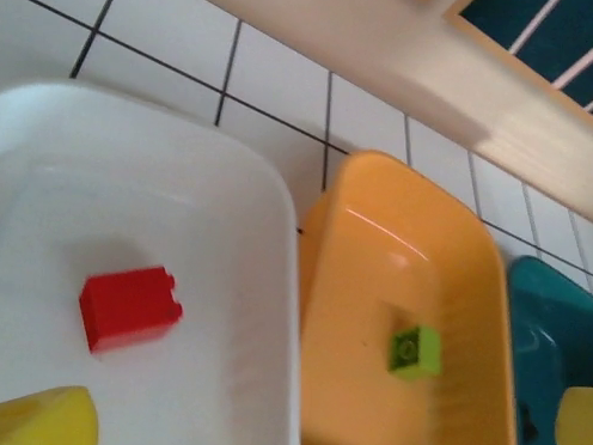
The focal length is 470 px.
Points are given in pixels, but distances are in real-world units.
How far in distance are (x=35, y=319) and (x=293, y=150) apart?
0.757 ft

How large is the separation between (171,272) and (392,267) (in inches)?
7.39

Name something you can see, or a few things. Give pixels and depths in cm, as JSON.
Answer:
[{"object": "orange tray", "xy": [464, 248], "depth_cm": 38.7}, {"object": "white tray", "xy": [201, 427], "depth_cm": 25.4}, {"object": "red brick", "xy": [129, 308], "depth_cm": 23.3}, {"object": "teal tray", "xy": [560, 331], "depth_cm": 44.9}]

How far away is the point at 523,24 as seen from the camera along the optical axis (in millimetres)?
431

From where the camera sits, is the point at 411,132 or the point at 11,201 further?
the point at 411,132

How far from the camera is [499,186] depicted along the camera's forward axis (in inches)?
21.86

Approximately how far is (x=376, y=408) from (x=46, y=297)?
217mm

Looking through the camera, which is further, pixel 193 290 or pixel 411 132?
pixel 411 132

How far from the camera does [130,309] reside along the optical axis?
233 mm

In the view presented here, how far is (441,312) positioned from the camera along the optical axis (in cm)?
38.8

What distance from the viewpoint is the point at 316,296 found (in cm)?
25.8

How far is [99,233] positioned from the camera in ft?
0.904

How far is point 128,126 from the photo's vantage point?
26.3cm

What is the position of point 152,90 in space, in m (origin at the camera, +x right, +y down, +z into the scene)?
(-0.104, -0.095, 0.348)

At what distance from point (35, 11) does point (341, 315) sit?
295 millimetres

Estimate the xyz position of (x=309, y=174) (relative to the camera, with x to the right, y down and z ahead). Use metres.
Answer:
(0.011, -0.040, 0.395)

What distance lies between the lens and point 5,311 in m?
0.234

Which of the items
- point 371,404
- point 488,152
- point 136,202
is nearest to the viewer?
point 136,202
